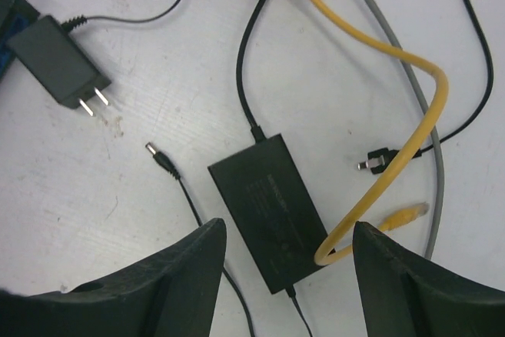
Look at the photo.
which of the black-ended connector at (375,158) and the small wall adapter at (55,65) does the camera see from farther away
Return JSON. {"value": "black-ended connector"}
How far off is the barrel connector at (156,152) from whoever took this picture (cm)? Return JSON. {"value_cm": 25}
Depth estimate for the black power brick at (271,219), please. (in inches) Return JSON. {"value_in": 9}
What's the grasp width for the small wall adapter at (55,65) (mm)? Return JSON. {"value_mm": 34}
